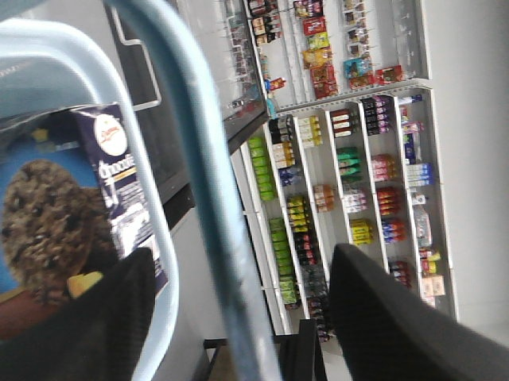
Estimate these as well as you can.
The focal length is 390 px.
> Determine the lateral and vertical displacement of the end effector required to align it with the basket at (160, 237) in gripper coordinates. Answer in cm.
left 5; down 6
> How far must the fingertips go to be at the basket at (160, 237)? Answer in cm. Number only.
14
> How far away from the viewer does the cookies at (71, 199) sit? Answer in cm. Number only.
21
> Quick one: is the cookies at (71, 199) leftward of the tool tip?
Yes
